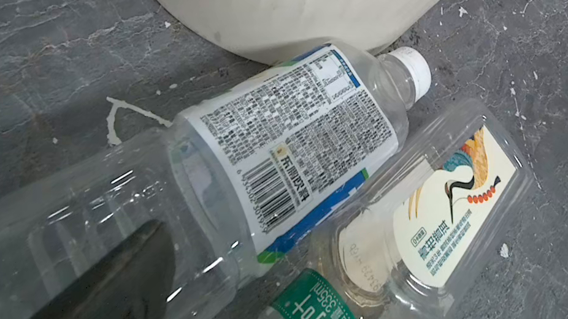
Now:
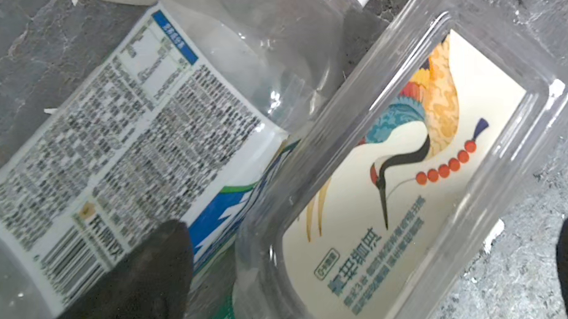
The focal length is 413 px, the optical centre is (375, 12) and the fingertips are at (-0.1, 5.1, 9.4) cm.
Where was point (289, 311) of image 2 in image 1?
[392, 264]
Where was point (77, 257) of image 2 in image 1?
[270, 180]
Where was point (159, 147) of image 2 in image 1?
[333, 127]
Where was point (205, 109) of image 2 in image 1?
[364, 115]
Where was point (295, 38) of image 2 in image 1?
[399, 99]
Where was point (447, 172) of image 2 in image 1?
[482, 200]
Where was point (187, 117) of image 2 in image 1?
[352, 116]
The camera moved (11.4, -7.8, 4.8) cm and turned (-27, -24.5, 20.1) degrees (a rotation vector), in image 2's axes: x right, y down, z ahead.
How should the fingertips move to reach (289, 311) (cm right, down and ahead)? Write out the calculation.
Match in image 1: (392, 264)
Lens distortion: small
Without the rotation = (392, 264) rotated by (27, 24.5, -20.1) degrees = (622, 11)
Disparity in x = 622 - 289 = 333 px
Pixels from centre = 622 - 375 = 247 px
Depth = (focal length * move right - pixels from centre * move ahead) / disparity = (413 * 11.4 - 247 * 4.8) / 333 = (4708.2 - 1185.6) / 333 = 3522.6 / 333 = 10.6 cm
Right of the camera ≈ -2.2 cm
Down from the camera ≈ 7.2 cm
From the fingertips = (right, down, depth) - fingertips = (-2.2, 7.2, 10.6) - (-0.1, 5.1, 9.4) = (-2.1, 2.1, 1.2) cm
Would the fingertips close on that exact spot? no
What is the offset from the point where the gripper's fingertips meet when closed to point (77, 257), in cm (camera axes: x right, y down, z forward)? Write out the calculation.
Match in image 1: (270, 180)
Lens distortion: small
Without the rotation = (270, 180) rotated by (27, 24.5, -20.1) degrees = (477, -29)
Disparity in x = 477 - 77 = 400 px
Pixels from centre = 477 - 375 = 102 px
Depth = (focal length * move right - pixels from centre * move ahead) / disparity = (413 * 11.4 - 102 * 4.8) / 400 = (4708.2 - 489.6) / 400 = 4218.6 / 400 = 10.5 cm
Right of the camera ≈ -7.6 cm
Down from the camera ≈ 5.8 cm
From the fingertips = (right, down, depth) - fingertips = (-7.6, 5.8, 10.5) - (-0.1, 5.1, 9.4) = (-7.5, 0.7, 1.1) cm
Would the fingertips close on that exact spot? no
